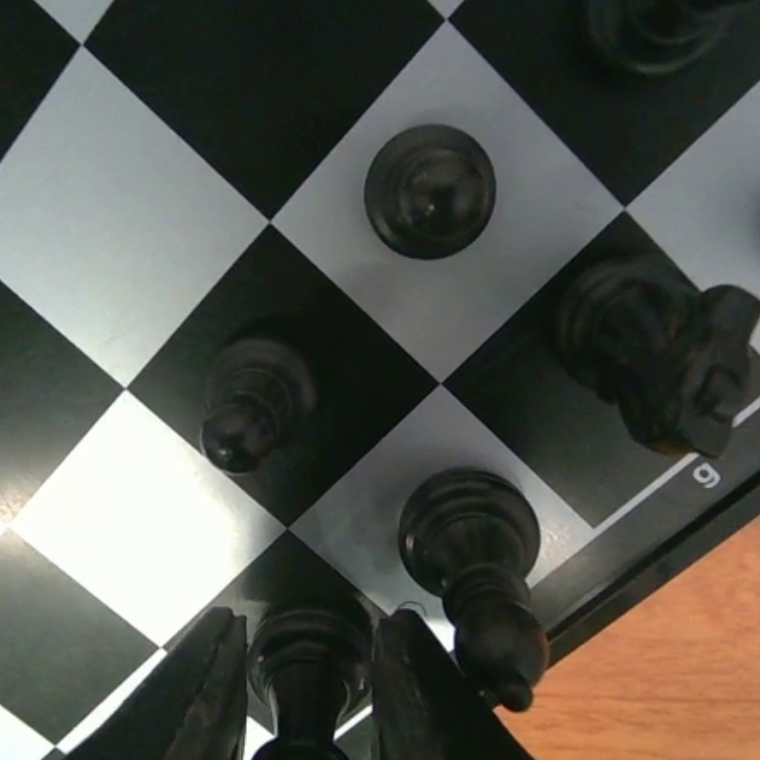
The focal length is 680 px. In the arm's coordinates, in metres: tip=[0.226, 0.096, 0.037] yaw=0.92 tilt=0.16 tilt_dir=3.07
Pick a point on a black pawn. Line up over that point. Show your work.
Black pawn: at (433, 178)
Going straight down, the gripper lands at: (320, 627)
Error right in the image: about 0.012 m
Error up in the image: about 0.063 m
Image right, in the arm's axes = (cos(yaw), sin(yaw)) = (cos(0.92), sin(0.92)) = (0.606, 0.796)
Image up, in the arm's axes = (-sin(yaw), cos(yaw)) = (-0.796, 0.606)
Move = error right * image right + error up * image up = 0.012 * (0.606, 0.796) + 0.063 * (-0.796, 0.606) = (-0.043, 0.048) m
Goal = tip + move = (0.226, 0.096) + (-0.043, 0.048) = (0.183, 0.144) m
Length of the move = sqrt((-0.043)^2 + 0.048^2) = 0.064 m
Lined up to begin with (within 0.02 m)? 0.064 >= 0.02, so no
